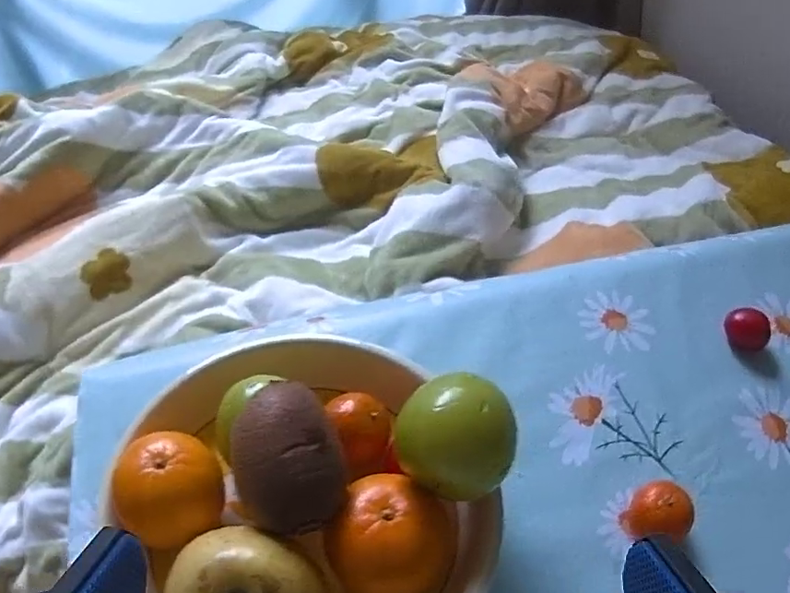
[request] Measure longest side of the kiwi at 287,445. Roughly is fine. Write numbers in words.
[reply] six centimetres
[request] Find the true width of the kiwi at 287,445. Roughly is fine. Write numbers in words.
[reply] five centimetres
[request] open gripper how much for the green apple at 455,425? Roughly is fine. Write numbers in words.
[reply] five centimetres
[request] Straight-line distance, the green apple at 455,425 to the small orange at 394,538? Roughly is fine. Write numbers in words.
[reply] five centimetres
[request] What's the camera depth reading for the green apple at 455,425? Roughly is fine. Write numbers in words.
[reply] twenty-two centimetres
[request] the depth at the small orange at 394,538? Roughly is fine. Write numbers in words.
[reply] twenty-three centimetres
